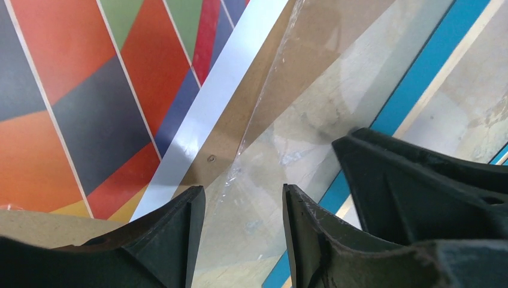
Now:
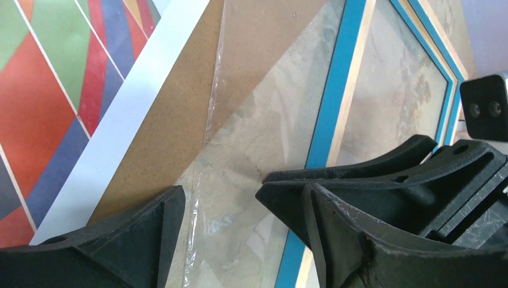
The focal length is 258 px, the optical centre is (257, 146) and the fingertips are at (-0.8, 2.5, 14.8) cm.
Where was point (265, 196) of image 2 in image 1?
[339, 147]
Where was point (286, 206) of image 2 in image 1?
[355, 165]
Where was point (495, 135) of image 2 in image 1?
out of view
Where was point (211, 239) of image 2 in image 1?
[280, 169]
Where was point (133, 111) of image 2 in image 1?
[238, 61]
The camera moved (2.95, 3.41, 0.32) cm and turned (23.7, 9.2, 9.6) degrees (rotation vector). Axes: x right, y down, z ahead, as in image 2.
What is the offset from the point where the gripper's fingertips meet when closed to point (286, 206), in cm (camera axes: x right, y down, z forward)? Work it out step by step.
Same point in image 1: (355, 165)
Lens distortion: small
Without the rotation = (355, 165) rotated by (-23.7, -9.2, -9.6) degrees = (329, 263)
Shift in y = 263 - 206 = 57 px
Pixels from centre = 263 - 146 = 117 px
Depth = (focal length × move down - pixels from centre × move ahead) / shift = (258 × 3.41 - 117 × 0.32) / 57 = (879.78 - 37.44) / 57 = 842.34 / 57 = 14.8 cm
Right of the camera = (x - centre x) × depth / focal length = (286 - 257) × 14.8 / 258 = 1.7 cm
Down from the camera = (y - centre y) × depth / focal length = (206 - 146) × 14.8 / 258 = 3.4 cm
From the fingertips = (right, down, depth) - fingertips = (1.7, 3.4, 14.8) - (-0.8, 2.5, 14.8) = (2.5, 0.9, 0.0) cm
Would closing now pinch that exact spot? maybe
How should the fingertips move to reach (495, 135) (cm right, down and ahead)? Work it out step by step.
Same point in image 1: out of view, so can't triangulate
Depth ≈ 15.9 cm
Right of the camera = (x - centre x) × depth / focal length = (495 - 257) × 15.9 / 258 = 14.7 cm
Down from the camera = (y - centre y) × depth / focal length = (135 - 146) × 15.9 / 258 = -0.7 cm
From the fingertips = (right, down, depth) - fingertips = (14.7, -0.7, 15.9) - (-0.8, 2.5, 14.8) = (15.5, -3.2, 1.1) cm
Would closing now pinch that exact spot? no
